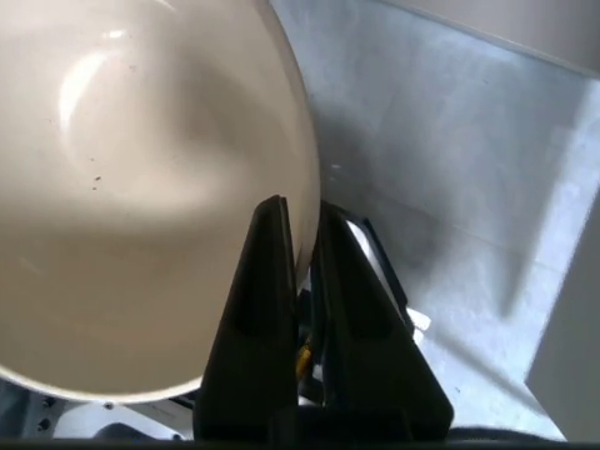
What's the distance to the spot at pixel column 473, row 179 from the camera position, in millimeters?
I'd estimate 675 millimeters.
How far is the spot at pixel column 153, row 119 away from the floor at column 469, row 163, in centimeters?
About 60.3 centimeters apart.
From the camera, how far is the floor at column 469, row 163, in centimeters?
It's 66.9 centimeters away.
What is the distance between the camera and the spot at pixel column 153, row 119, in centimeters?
16.5 centimeters or so.
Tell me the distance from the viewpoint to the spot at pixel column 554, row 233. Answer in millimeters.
I'd estimate 676 millimeters.
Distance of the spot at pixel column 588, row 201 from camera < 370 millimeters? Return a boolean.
false
